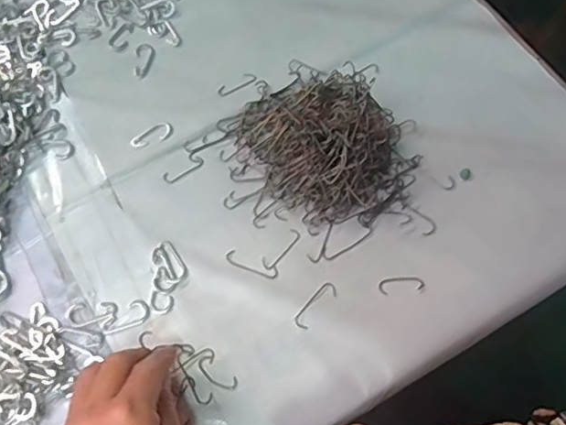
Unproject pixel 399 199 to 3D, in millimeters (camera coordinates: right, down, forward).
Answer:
(96, -11, 459)

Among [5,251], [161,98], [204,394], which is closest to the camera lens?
[204,394]

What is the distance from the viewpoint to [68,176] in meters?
0.47

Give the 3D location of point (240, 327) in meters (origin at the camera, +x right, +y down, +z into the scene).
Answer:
(-0.032, 0.086, 0.415)

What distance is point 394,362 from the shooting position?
0.40m

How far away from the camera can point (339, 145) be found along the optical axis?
0.43m

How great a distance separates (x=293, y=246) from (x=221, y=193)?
7.7 cm

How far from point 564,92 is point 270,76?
264mm

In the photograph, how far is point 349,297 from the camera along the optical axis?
1.386ft

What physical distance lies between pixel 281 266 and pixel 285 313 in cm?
3.8

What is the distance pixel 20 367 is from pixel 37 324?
0.04m

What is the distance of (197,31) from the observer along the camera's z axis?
0.54m

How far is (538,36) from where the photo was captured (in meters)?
0.87

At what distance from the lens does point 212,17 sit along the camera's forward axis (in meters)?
0.54

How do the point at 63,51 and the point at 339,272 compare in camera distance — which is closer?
the point at 339,272

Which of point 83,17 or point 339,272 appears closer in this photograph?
point 339,272

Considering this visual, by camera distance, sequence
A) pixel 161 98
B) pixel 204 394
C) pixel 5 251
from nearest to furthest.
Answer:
1. pixel 204 394
2. pixel 5 251
3. pixel 161 98

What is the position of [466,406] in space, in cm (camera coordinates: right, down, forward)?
(51.1, 53.7, 153.5)

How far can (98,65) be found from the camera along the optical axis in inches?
20.53

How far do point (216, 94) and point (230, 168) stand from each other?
78 millimetres

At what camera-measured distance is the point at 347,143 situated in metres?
0.42

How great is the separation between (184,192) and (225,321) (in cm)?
11.6
